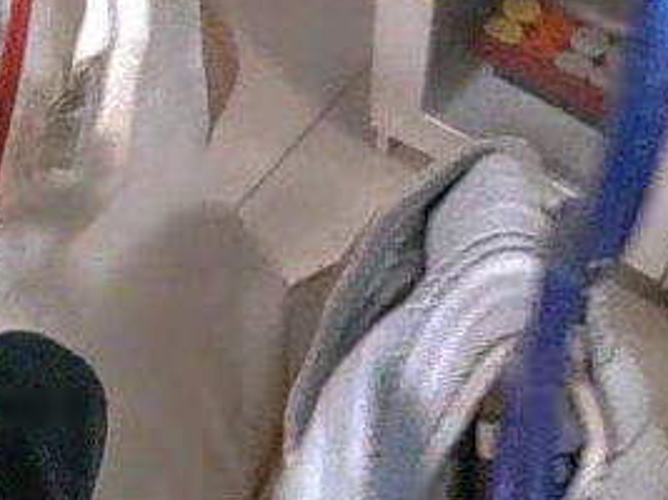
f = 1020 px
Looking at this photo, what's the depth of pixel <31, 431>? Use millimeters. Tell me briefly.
Roughly 86 mm.
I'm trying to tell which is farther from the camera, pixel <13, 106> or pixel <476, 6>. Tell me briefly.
Pixel <476, 6>, by depth.
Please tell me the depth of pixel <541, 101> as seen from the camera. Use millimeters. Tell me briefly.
Roughly 1054 mm.
